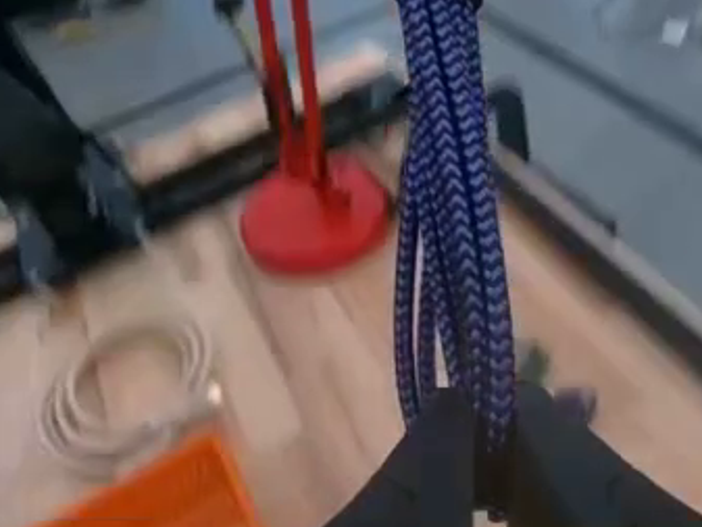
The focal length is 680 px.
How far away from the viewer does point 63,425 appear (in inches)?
21.49

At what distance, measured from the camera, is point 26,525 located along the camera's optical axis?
0.503 metres

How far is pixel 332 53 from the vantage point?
9.416ft

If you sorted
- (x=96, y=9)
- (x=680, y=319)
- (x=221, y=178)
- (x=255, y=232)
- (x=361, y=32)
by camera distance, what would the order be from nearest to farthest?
(x=680, y=319), (x=255, y=232), (x=221, y=178), (x=361, y=32), (x=96, y=9)

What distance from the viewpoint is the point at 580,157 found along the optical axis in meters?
1.969

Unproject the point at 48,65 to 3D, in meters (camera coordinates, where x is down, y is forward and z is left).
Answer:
(-0.952, 3.459, 1.449)

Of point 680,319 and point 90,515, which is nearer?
point 90,515

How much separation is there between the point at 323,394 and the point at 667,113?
1.873 meters

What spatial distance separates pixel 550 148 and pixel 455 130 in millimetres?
2045

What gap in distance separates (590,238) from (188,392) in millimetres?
347

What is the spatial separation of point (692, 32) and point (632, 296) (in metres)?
2.200

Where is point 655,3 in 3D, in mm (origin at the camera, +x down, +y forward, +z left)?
(-986, 2502, -1154)

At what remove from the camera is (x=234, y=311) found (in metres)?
0.610

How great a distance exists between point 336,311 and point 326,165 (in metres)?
0.130

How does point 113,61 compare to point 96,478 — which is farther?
point 113,61

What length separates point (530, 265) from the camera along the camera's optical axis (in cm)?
55.9

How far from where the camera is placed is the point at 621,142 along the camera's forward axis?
1.965 metres

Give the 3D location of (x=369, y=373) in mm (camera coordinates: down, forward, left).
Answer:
(86, 522, -15)

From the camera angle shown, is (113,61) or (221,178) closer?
(221,178)

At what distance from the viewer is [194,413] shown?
1.703ft

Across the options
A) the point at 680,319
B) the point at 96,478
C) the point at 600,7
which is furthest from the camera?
the point at 600,7

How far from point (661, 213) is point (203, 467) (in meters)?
1.592

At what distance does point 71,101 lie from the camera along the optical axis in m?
3.117
